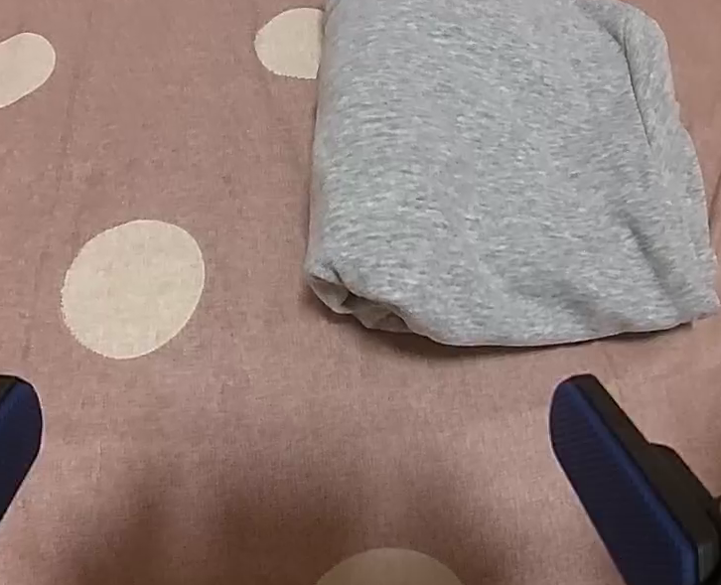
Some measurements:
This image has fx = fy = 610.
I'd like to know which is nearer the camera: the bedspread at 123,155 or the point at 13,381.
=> point at 13,381
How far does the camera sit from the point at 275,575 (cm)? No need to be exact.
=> 21
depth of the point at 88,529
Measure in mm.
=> 208
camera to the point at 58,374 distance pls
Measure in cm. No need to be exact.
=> 24
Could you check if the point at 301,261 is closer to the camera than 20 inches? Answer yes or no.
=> yes
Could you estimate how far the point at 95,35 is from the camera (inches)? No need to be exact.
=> 14
